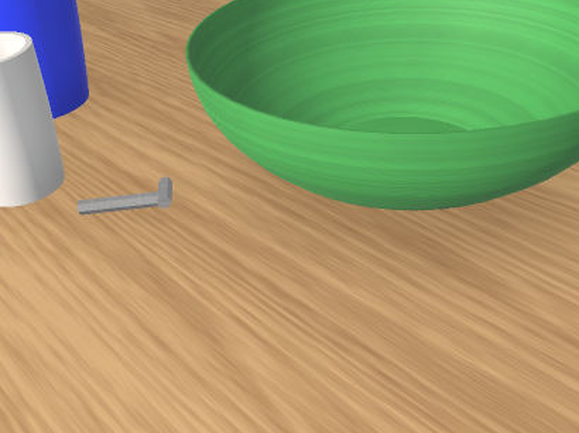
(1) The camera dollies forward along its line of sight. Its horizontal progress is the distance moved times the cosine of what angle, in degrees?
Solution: ~35°
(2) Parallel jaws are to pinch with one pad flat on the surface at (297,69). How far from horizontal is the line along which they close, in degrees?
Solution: ~47°
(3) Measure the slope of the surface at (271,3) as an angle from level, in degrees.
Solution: ~81°
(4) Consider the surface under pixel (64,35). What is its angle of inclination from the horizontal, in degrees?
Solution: ~86°
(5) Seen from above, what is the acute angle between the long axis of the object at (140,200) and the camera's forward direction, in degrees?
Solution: ~86°
